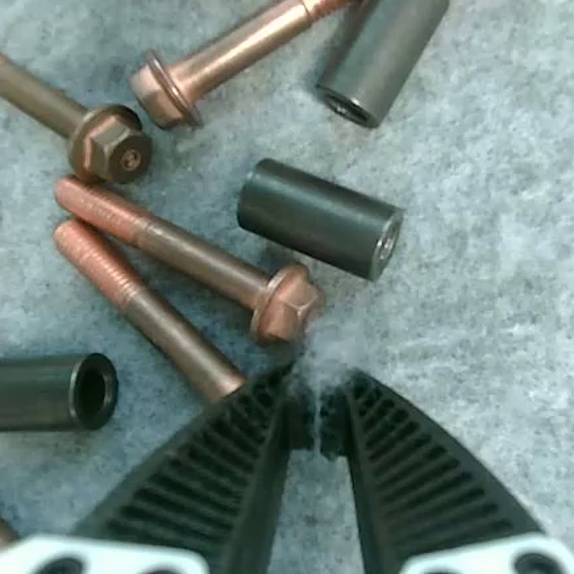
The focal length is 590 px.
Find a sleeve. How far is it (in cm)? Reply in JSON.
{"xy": [319, 219], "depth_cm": 12.4}
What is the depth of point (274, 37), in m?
0.144
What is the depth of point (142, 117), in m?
0.155
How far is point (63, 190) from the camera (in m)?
0.147
